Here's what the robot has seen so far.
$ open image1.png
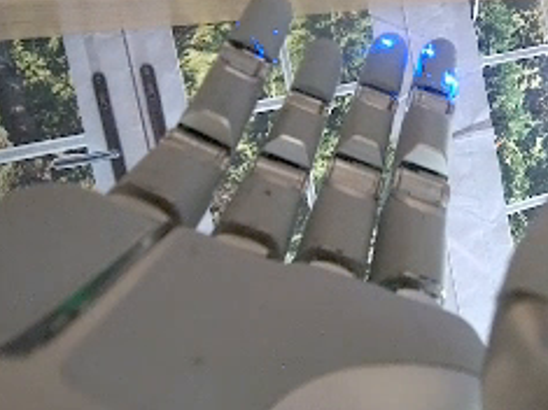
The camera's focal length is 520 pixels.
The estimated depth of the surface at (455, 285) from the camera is 67 cm.
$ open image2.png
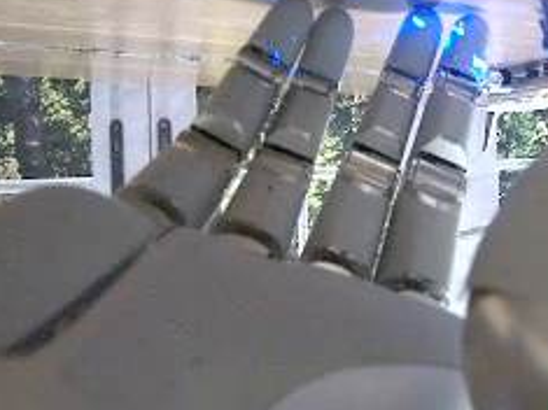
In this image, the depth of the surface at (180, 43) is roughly 27 cm.
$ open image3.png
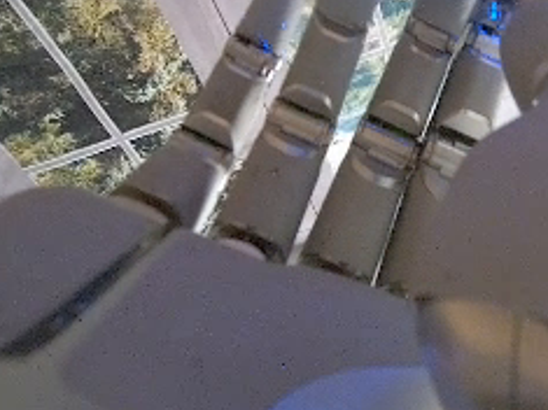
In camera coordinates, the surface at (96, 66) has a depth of 60 cm.
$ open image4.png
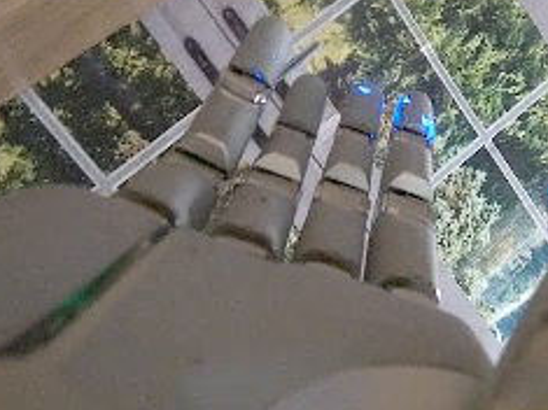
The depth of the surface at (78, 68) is 53 cm.
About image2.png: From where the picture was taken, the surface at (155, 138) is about 59 cm away.
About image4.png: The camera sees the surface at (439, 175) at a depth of 53 cm.
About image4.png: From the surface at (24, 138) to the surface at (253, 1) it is 23 cm.
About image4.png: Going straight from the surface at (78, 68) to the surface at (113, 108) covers 4 cm.
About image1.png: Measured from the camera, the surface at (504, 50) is 65 cm away.
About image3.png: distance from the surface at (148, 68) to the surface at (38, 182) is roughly 20 cm
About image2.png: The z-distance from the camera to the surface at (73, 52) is 33 cm.
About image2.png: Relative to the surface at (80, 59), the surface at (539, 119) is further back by 27 cm.
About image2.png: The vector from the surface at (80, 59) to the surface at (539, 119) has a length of 55 cm.
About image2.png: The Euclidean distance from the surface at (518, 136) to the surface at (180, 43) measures 52 cm.
